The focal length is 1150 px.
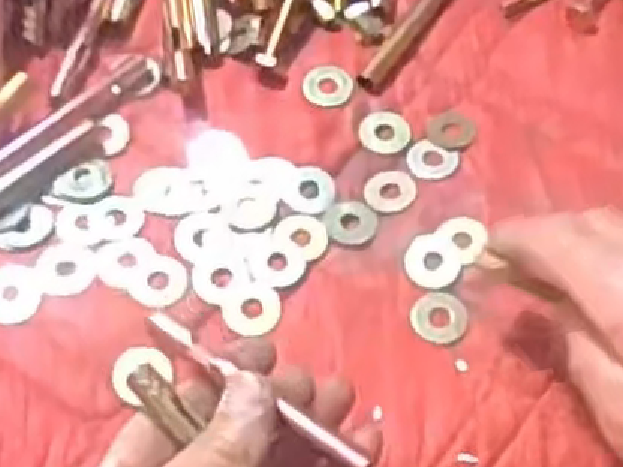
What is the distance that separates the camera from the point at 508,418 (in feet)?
1.388

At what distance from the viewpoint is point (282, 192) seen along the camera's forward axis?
1.556 ft

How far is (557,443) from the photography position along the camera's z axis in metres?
0.420

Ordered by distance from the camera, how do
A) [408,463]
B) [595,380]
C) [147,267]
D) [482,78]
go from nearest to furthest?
[595,380]
[408,463]
[147,267]
[482,78]

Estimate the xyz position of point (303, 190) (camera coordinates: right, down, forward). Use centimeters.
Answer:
(-0.3, -1.8, 47.6)

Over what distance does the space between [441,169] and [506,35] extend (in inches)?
3.36

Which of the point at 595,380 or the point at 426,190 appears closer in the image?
the point at 595,380

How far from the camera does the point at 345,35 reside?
51.5 centimetres

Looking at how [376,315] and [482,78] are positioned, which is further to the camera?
[482,78]

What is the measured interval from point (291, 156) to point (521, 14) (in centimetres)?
13.6

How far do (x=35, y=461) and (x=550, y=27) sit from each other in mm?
293

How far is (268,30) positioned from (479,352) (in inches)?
6.81

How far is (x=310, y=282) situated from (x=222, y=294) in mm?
35

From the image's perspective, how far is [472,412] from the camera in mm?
424

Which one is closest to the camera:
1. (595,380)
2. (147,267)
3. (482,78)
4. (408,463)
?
(595,380)

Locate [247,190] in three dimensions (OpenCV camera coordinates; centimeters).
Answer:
(-2.6, -1.8, 47.4)

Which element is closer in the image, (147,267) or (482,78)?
(147,267)

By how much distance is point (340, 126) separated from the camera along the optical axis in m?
0.494

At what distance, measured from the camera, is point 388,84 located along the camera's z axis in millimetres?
507

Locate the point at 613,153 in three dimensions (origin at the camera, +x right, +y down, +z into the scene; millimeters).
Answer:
(131, -35, 488)

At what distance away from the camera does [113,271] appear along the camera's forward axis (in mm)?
455

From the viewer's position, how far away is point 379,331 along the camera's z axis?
443 mm

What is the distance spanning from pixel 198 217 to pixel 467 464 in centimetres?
14.5
